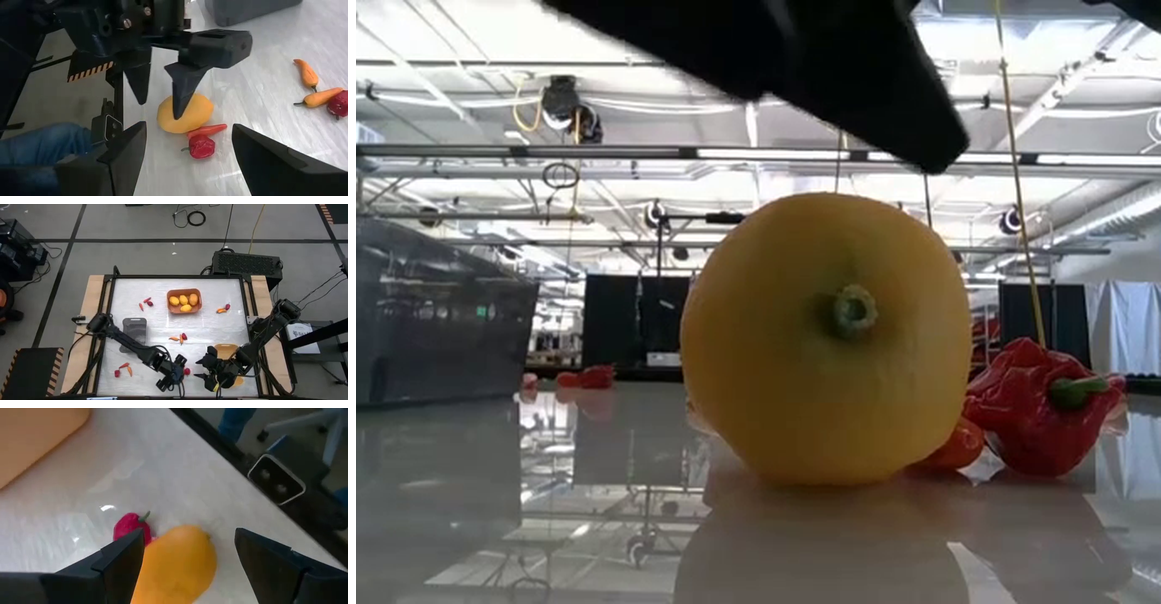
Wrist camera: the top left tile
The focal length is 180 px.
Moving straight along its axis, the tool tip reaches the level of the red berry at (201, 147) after 10cm.
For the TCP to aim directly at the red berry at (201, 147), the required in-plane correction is 2cm to the right and 8cm down.
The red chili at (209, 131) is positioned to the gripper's right.
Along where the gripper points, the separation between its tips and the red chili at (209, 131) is 12cm.
